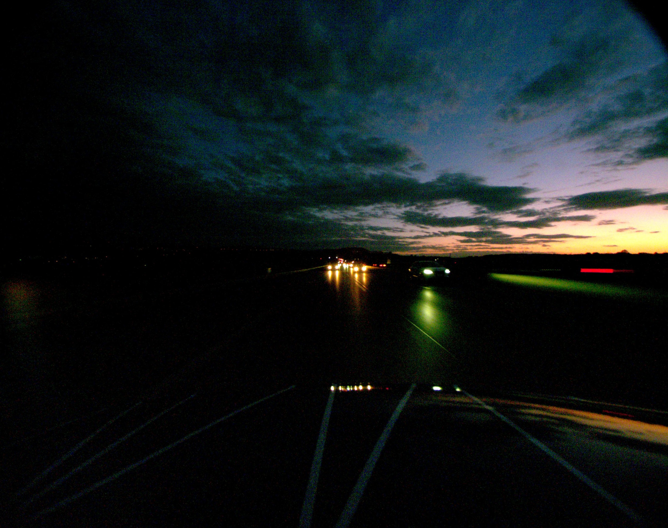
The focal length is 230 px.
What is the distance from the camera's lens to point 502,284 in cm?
1344

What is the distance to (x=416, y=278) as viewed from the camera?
19.2 m

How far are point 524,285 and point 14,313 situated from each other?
18.7 m

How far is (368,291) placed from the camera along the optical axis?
13.7 m

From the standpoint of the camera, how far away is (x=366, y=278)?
81.6 ft

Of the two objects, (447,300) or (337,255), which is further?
(337,255)

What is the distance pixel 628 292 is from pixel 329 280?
1937 centimetres

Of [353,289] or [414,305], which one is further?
[353,289]

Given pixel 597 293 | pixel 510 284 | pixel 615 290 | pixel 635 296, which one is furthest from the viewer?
pixel 510 284

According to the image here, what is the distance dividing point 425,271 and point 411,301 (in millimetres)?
10219

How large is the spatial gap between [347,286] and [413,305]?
8542 millimetres

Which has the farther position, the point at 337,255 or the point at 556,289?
the point at 337,255

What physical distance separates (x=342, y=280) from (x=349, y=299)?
12.6 metres

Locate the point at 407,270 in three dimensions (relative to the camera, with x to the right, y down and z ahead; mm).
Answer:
(6386, 359, 20699)

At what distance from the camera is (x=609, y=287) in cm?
820

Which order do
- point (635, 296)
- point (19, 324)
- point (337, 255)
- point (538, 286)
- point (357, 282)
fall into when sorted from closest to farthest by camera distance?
point (19, 324) < point (635, 296) < point (538, 286) < point (357, 282) < point (337, 255)

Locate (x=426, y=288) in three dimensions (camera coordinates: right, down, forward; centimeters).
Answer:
(565, 132, 1452)

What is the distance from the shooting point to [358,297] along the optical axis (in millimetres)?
11516

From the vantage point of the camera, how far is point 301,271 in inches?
1626

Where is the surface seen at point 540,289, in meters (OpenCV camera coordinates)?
(9.52, 1.08, 10.90)

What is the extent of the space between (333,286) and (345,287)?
117 cm

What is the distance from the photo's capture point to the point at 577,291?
9282 millimetres

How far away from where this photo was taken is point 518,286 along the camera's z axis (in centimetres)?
1221
